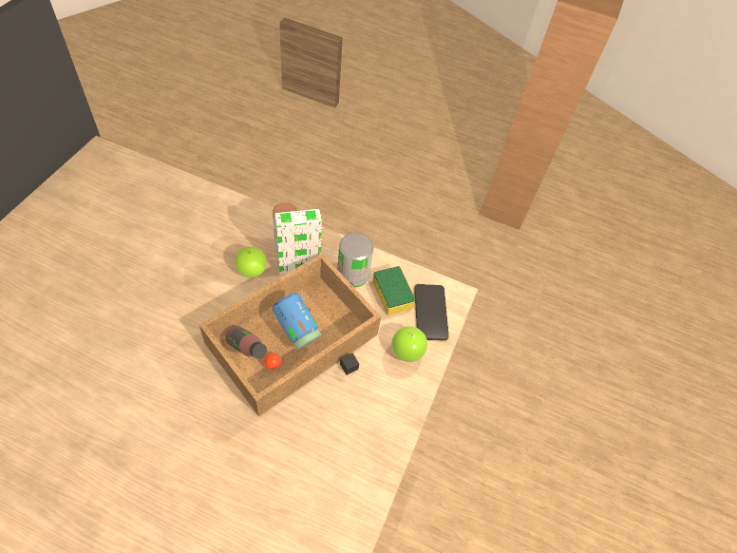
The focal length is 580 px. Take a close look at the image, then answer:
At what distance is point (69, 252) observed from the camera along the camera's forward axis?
129.9 cm

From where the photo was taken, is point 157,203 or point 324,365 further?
point 157,203

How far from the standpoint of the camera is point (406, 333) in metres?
1.179

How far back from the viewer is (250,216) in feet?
4.609

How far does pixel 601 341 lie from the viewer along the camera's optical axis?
231.0 cm

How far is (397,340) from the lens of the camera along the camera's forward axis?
1.178 meters

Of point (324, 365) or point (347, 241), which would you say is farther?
point (347, 241)

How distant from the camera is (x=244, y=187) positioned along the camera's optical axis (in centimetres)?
261.3

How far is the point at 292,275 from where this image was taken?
1.225m

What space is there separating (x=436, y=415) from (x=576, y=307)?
2.587ft

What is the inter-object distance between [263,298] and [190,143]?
70.09 inches

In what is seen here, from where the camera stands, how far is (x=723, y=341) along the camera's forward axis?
2.362m

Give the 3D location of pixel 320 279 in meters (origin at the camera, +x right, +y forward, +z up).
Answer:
(-0.108, 1.312, -0.008)

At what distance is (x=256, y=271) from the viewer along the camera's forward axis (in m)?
1.267

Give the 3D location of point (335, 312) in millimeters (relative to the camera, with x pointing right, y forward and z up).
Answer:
(-71, 1267, -78)

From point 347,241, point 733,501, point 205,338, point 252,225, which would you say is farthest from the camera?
point 733,501

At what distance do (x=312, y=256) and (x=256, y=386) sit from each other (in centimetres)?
30.8

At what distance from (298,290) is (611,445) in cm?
139.6

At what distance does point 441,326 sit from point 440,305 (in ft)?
0.176

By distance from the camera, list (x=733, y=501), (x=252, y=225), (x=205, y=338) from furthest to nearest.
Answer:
1. (x=733, y=501)
2. (x=252, y=225)
3. (x=205, y=338)

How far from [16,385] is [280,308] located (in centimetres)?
52.1

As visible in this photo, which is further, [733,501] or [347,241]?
[733,501]

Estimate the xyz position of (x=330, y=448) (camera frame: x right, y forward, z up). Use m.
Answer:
(-0.073, 1.097, -0.323)
